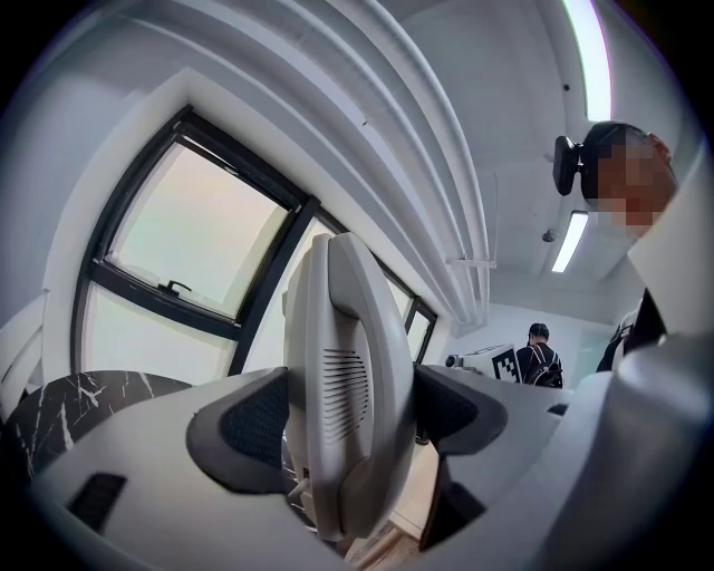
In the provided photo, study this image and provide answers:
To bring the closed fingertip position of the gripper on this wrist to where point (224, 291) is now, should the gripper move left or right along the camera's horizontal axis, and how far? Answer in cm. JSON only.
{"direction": "left", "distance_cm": 70.5}

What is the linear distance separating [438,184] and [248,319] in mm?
1239

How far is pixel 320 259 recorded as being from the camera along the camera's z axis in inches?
4.15

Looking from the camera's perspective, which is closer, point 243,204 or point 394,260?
point 243,204

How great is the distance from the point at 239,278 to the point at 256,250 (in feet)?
0.591

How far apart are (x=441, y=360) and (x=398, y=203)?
226.0 cm

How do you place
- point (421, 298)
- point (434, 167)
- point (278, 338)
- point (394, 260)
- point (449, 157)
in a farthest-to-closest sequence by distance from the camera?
1. point (421, 298)
2. point (394, 260)
3. point (278, 338)
4. point (434, 167)
5. point (449, 157)

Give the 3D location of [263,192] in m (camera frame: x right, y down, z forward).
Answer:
(-0.488, -0.496, 0.773)

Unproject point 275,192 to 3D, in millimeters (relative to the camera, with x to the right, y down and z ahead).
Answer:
(-437, -506, 804)

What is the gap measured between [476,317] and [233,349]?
329.3cm

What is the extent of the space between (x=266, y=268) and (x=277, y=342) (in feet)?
1.594

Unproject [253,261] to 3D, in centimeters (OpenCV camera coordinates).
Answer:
(-56.4, -12.9, 85.5)

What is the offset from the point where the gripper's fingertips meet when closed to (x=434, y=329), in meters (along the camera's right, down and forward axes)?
(1.252, 0.661, 2.368)

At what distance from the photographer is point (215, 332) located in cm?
70.9

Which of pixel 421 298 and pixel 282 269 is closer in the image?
pixel 282 269

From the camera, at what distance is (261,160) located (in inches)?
28.18

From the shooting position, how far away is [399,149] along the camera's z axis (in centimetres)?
63.4

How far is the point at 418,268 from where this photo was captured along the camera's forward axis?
141.1cm

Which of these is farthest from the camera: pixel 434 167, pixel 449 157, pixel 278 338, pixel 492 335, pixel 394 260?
pixel 492 335

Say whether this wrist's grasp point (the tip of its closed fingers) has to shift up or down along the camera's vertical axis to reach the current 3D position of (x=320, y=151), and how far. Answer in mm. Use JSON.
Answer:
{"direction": "up", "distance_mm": 687}

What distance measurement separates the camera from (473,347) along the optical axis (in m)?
2.651

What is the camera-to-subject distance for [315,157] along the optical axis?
0.652 m

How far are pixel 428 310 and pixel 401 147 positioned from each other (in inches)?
84.67

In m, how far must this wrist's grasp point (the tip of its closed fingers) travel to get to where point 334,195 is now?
0.942

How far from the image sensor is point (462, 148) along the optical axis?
0.522 metres

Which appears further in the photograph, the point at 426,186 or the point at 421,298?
the point at 421,298

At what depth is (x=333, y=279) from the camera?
4.11 inches
